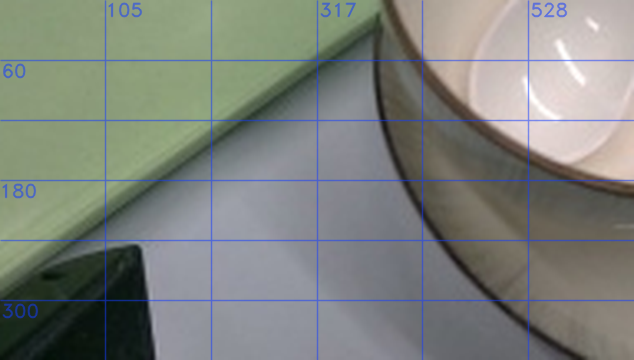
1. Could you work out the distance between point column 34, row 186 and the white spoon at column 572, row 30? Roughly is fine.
About 6 in.
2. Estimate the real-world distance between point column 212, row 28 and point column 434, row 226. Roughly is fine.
About 4 in.
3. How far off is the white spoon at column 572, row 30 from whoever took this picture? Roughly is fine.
About 7 in.
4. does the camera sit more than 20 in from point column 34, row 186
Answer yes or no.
No.
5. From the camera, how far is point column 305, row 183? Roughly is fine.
About 8 in.
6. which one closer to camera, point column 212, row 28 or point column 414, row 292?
Point column 414, row 292.
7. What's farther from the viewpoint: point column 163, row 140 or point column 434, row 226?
Point column 163, row 140.
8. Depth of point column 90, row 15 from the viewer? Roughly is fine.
About 9 in.
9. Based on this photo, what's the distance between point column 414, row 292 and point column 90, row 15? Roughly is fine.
About 5 in.
